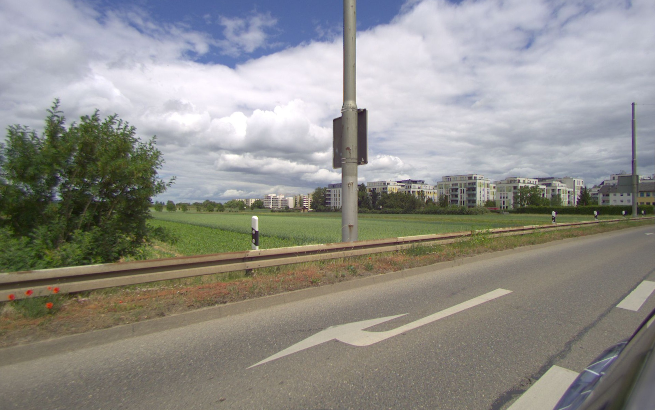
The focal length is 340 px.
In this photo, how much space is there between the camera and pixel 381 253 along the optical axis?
7773 millimetres

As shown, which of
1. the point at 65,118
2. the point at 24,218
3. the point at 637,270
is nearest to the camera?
the point at 24,218

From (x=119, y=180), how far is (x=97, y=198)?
124 cm

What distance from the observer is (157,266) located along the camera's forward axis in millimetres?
13402

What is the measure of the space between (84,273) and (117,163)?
37.7ft

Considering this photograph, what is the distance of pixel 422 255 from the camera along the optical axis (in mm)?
8056

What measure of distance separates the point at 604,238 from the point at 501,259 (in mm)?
9927

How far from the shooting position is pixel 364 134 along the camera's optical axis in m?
7.98

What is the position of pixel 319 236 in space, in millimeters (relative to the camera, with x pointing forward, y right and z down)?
(23262, -285, 2354)

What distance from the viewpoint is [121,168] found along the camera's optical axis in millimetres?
4427

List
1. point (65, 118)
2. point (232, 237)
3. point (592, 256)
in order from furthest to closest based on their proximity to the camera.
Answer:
1. point (232, 237)
2. point (592, 256)
3. point (65, 118)

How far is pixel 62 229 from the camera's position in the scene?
4608 millimetres

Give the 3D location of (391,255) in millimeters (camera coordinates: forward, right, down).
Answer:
(7812, 1587, 1208)

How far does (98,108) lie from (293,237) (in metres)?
22.1

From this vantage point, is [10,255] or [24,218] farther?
[24,218]

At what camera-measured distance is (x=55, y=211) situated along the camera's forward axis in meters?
4.43

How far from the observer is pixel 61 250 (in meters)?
4.52

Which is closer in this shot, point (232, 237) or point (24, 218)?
point (24, 218)

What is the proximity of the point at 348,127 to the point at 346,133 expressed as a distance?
140 mm

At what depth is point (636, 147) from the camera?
96.4 ft

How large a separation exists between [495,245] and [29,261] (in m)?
10.6

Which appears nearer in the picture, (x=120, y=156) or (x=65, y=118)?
(x=120, y=156)

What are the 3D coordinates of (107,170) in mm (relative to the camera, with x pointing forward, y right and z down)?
(4304, -2739, -374)
